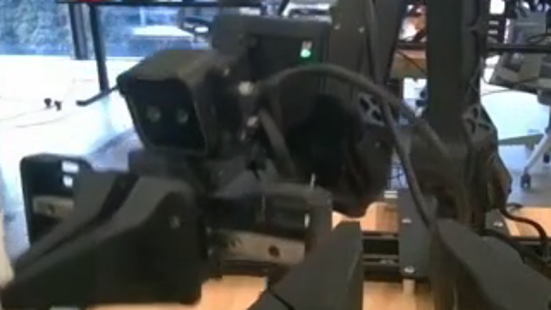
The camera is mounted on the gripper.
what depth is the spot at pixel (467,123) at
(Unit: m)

about 0.495 meters

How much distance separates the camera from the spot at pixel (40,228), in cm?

about 32.9 centimeters

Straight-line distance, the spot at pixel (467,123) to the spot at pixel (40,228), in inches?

about 13.9 inches

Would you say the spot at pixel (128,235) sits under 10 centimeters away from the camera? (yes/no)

no

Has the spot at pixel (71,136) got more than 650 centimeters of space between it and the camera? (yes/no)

no

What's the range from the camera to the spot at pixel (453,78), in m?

about 0.480 meters

